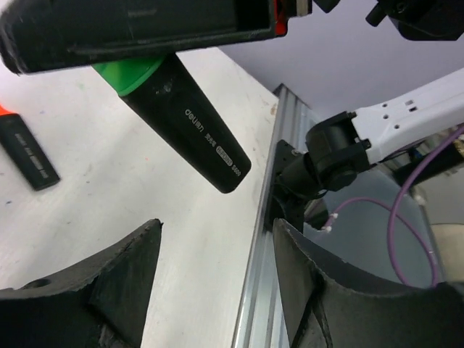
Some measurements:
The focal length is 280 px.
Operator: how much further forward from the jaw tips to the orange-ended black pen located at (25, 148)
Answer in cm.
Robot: 10.6 centimeters
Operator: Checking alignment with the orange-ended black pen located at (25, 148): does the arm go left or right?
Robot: left
